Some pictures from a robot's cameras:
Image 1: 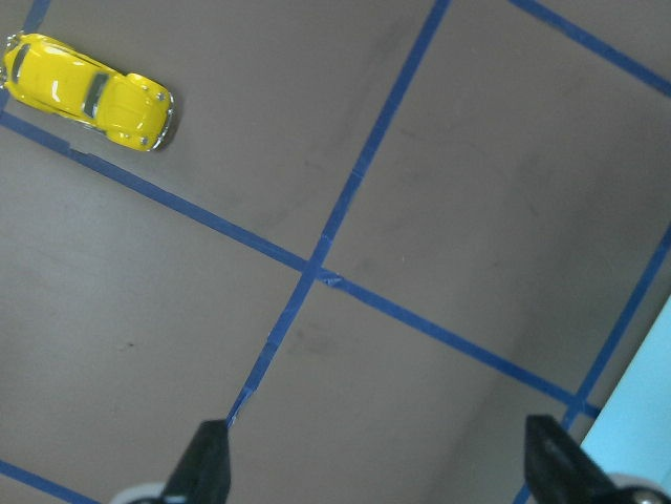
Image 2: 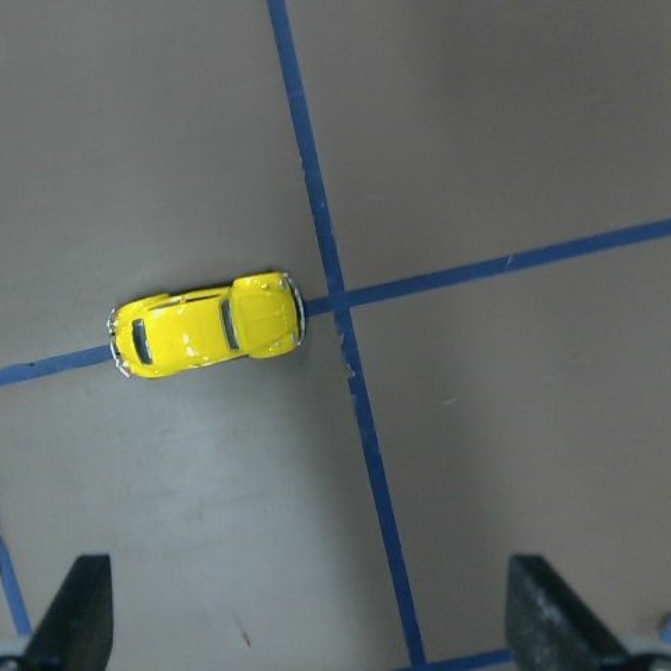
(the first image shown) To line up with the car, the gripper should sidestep left.
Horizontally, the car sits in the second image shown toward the left.
